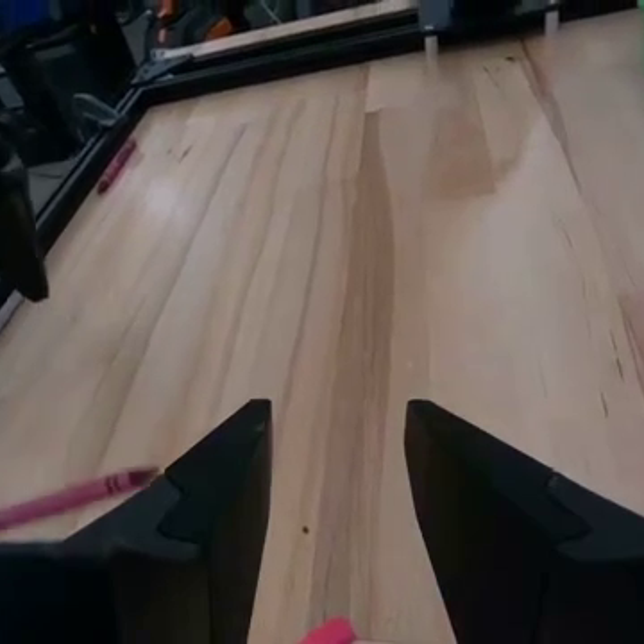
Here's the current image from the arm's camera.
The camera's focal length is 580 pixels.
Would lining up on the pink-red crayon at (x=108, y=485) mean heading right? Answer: no
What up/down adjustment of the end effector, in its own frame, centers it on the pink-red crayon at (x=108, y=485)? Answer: down by 11.2 cm
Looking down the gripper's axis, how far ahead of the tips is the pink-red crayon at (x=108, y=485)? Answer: 13.9 cm
